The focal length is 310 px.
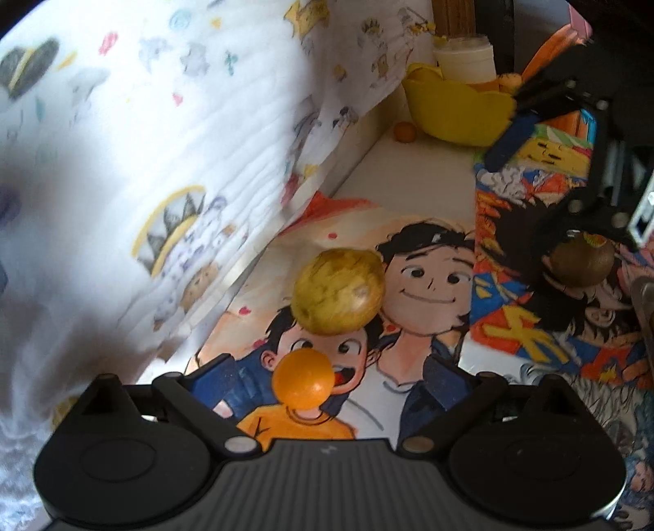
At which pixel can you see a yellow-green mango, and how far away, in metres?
(339, 292), 0.163 metres

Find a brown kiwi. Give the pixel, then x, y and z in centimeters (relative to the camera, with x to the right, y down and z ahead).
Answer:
(581, 262), at (18.4, -1.6, 16.5)

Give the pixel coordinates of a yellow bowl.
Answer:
(454, 110)

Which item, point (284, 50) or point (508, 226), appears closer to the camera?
point (284, 50)

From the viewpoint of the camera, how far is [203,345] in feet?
0.63

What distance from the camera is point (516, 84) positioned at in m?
0.29

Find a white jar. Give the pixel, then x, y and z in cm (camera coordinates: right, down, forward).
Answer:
(464,61), at (17.1, -28.2, 28.0)

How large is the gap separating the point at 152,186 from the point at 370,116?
0.37 m

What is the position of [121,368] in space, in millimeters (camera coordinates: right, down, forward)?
(-70, 28, 81)

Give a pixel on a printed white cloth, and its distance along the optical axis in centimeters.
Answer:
(164, 143), 7.3 centimeters

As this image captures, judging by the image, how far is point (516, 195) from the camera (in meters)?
0.28

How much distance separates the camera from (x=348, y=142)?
0.32 meters

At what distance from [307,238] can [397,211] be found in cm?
9.7

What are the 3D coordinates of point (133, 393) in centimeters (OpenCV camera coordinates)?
(-6.4, 3.6, 7.8)

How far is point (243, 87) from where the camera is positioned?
9.6 cm

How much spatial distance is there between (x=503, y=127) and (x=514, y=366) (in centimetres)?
32.8

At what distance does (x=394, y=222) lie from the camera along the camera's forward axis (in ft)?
0.89

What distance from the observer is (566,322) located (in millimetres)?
171

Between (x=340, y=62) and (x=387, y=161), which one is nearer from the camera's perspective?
(x=340, y=62)

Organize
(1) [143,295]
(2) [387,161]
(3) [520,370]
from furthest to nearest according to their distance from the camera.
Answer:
(2) [387,161]
(3) [520,370]
(1) [143,295]

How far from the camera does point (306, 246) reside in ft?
0.79

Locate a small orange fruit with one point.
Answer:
(303, 378)

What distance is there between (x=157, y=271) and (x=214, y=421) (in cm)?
4.9
